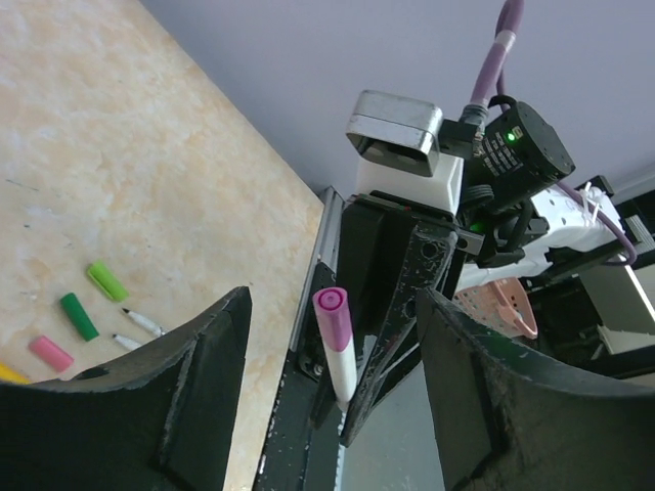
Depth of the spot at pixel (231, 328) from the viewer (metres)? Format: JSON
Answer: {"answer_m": 0.120}
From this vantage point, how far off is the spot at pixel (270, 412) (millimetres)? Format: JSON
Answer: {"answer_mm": 455}
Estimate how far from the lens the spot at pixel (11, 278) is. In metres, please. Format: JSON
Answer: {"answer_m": 0.306}
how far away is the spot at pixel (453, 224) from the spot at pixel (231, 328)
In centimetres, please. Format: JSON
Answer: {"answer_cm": 13.4}
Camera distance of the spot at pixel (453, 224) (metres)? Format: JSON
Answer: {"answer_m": 0.209}
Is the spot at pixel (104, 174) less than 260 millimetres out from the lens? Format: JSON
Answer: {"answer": false}
